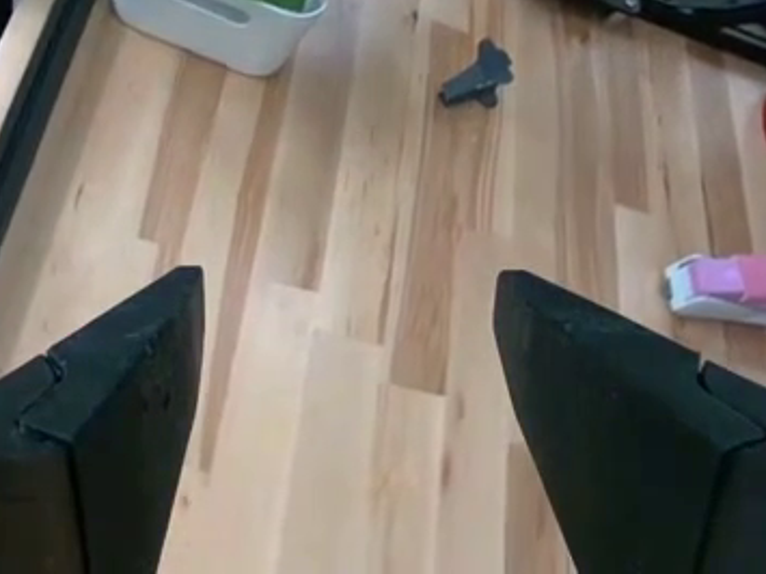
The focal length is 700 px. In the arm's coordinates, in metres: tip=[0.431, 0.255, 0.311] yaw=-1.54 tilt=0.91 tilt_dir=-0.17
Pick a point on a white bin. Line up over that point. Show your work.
White bin: at (244, 33)
Spot straight below the gripper: (180, 518)
Offset right in the picture ≈ 0.013 m
Offset up in the picture ≈ 0.280 m
Picture right, in the arm's axes = (cos(yaw), sin(yaw)) = (cos(-1.54), sin(-1.54)) = (0.031, -1.000)
Picture up, in the arm's axes = (-sin(yaw), cos(yaw)) = (1.000, 0.031)
Move = offset right * picture right + offset up * picture up = 0.013 * (0.031, -1.000) + 0.280 * (1.000, 0.031) = (0.280, -0.004) m
New position = tip + move = (0.431, 0.255) + (0.280, -0.004) = (0.711, 0.251) m
Distance to move = sqrt(0.280^2 + (-0.004)^2) = 0.280 m
Lined up before moving (within 0.02 m)? 0.280 >= 0.02, so no
